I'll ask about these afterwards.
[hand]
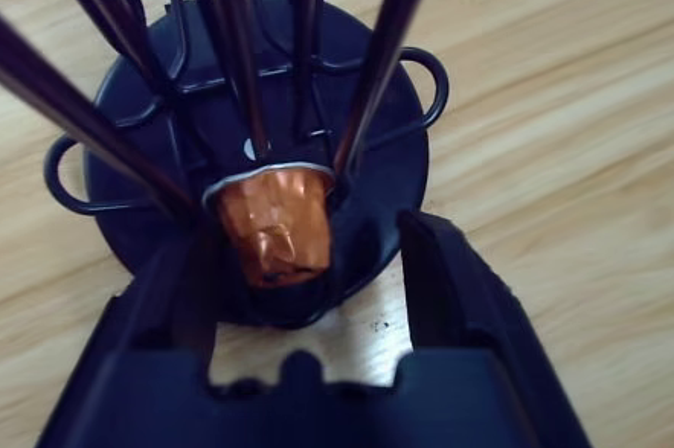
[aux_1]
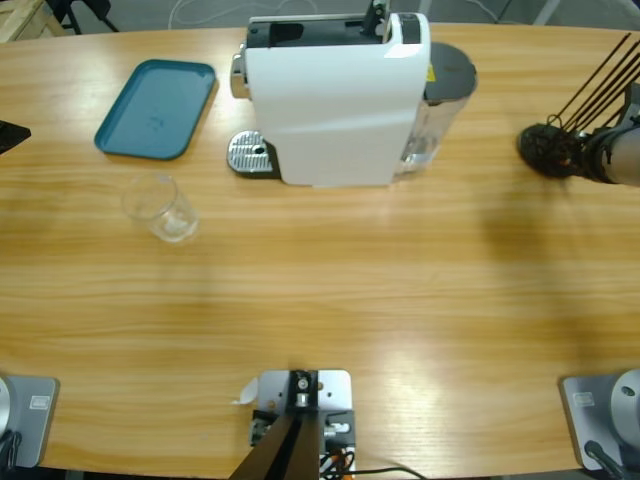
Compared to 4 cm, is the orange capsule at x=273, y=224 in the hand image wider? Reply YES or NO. NO
